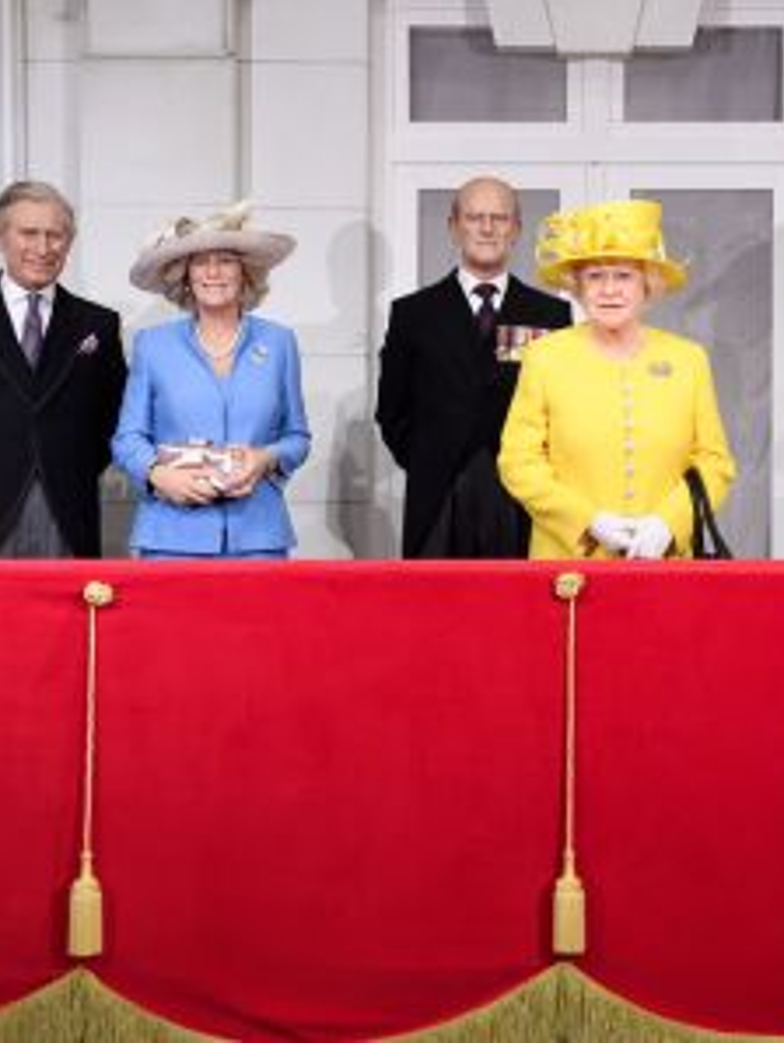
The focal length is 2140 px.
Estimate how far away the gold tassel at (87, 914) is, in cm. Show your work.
Endpoints: (85, 857), (85, 960)
Real size ≈ 16.0 cm
Size in pixels = 960 - 857 = 103 px
Depth = focal length * real size / size in pixels = 2140 * 16.0 / 103 = 332.4 cm
